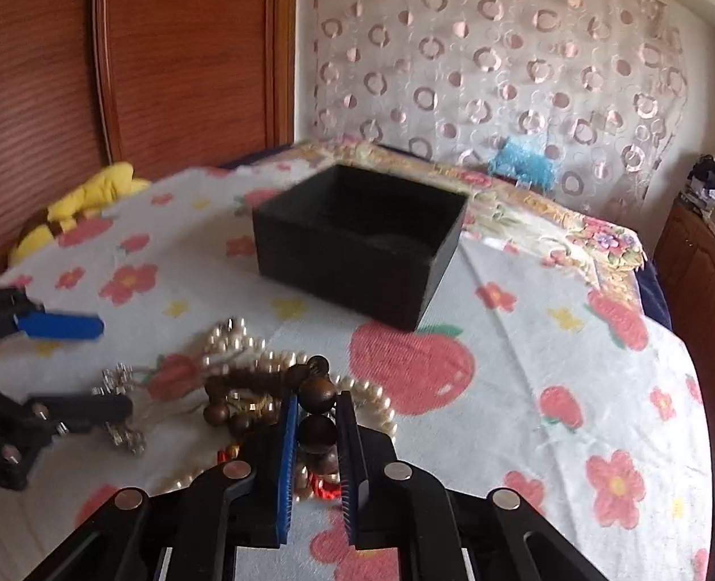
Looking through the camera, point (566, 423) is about eighteen centimetres away.
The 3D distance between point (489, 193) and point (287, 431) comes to one hundred thirty-one centimetres.
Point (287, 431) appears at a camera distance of nine centimetres.
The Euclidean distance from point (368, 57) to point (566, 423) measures two hundred twenty-three centimetres.
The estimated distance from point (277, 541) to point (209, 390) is eleven centimetres.
